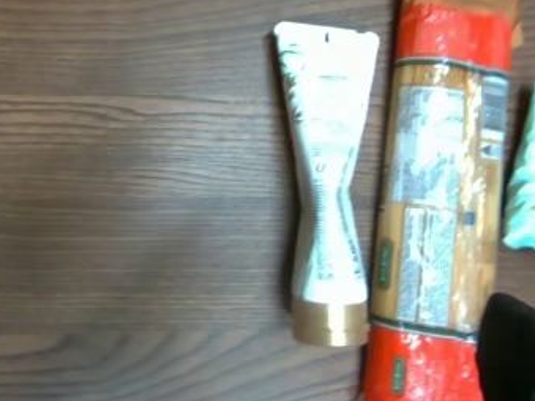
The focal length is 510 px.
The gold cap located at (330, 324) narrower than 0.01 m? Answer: No
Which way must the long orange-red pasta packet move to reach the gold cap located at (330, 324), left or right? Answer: left
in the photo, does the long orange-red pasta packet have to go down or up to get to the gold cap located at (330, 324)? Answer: down
